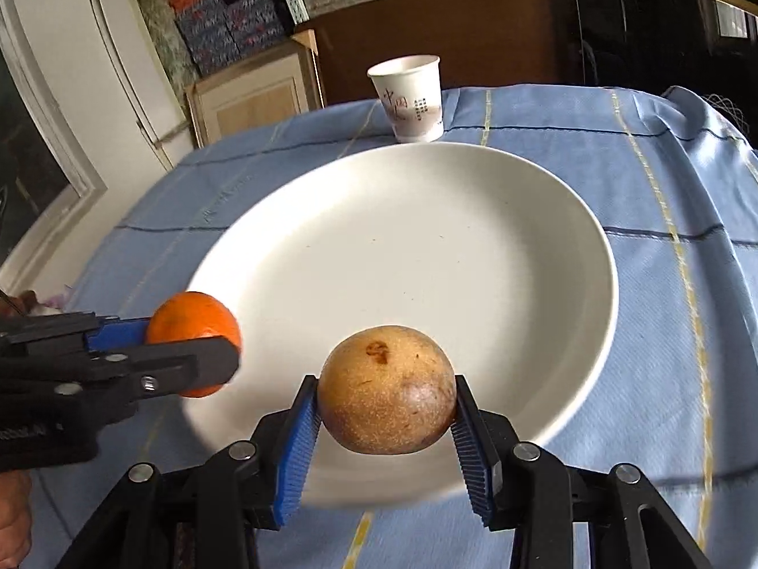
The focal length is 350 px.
Q1. In pixel coordinates with the origin at the top-left and y increasing downward, which has the larger y value: the paper cup or the tan speckled fruit located at <385, 389>?
(A) the paper cup
(B) the tan speckled fruit
A1. (B)

Q2. Reading the photo as a north-up map, which of the paper cup or the tan speckled fruit located at <385, 389> would you reach first when walking in from its northern edge?
(A) the tan speckled fruit
(B) the paper cup
A2. (B)

Q3. If the gripper traveled in a straight line from the camera to each object, which trip would be shorter, the paper cup or the tan speckled fruit located at <385, 389>?
(A) the paper cup
(B) the tan speckled fruit
A3. (B)

Q4. Using a depth slice that isolates whichever of the tan speckled fruit located at <385, 389> and the paper cup is nearer, would the slice exclude the paper cup?
(A) yes
(B) no
A4. (A)

